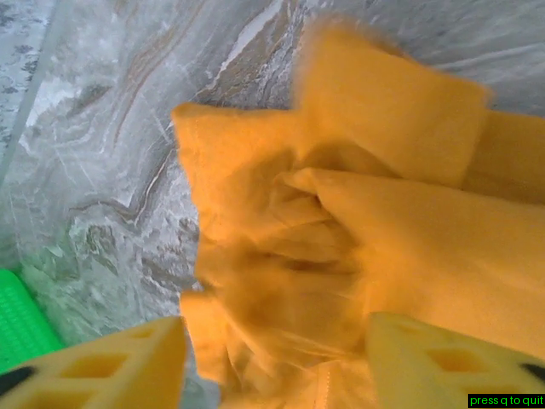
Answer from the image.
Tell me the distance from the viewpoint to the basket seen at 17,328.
15.4 inches
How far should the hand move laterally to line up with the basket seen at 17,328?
left 12.0 inches
